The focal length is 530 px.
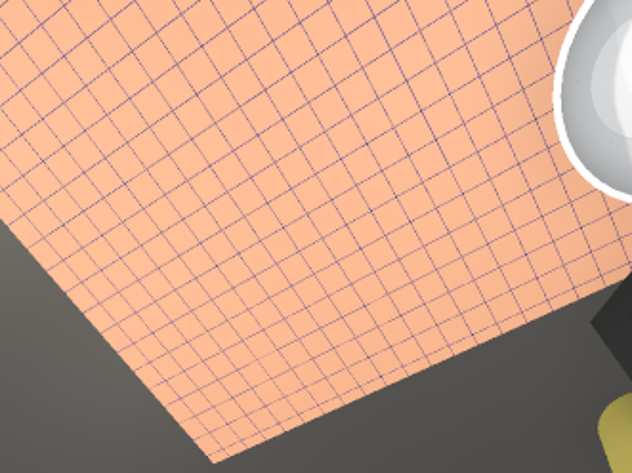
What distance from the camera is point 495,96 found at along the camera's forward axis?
24.6 centimetres

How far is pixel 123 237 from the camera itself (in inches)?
11.65

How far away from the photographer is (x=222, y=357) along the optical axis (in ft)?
1.013

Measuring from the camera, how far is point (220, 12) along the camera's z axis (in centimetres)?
25.7

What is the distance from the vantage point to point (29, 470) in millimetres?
359

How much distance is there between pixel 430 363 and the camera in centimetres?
28.9

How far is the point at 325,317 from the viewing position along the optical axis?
291 millimetres

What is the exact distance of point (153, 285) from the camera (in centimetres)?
30.1

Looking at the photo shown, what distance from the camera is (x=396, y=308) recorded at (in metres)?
0.283
